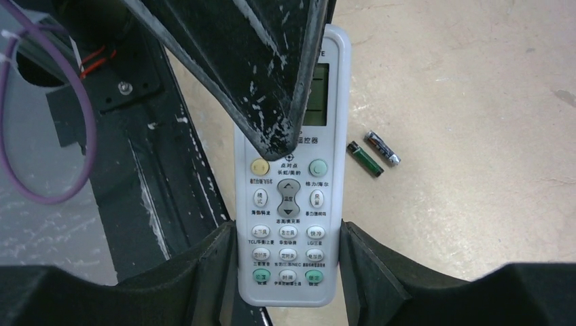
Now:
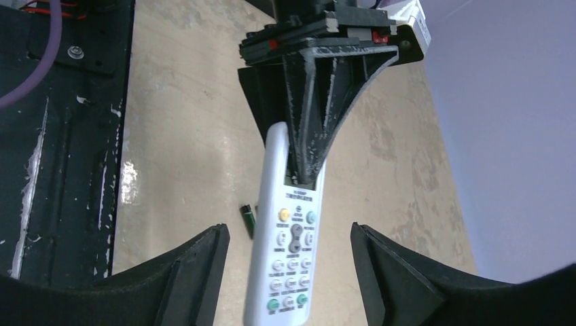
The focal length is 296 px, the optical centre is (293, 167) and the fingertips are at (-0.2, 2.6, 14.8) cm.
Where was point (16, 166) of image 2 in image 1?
[134, 206]
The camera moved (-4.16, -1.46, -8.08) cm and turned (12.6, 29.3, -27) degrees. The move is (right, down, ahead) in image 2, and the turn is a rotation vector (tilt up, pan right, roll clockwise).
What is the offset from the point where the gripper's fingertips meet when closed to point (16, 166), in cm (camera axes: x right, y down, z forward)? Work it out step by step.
Same point in image 1: (134, 206)
Lens distortion: small
Without the rotation = (134, 206) rotated by (-12.6, -29.3, 27) degrees = (-202, 137)
Disparity in x = -202 - 16 = -218 px
Pixels from centre = -202 - 293 = -495 px
Depth = (focal length * move right - pixels from centre * move ahead) / disparity = (296 * (-4.16) - (-495) * (-8.08)) / (-218) = (-1231.36 - 3999.6) / (-218) = -5230.96 / (-218) = 24.0 cm
Right of the camera ≈ -22.8 cm
Down from the camera ≈ -0.1 cm
Offset = (right, down, depth) - fingertips = (-22.8, -0.1, 24.0) - (-0.2, 2.6, 14.8) = (-22.6, -2.7, 9.2) cm
Would closing now pinch that exact spot? no
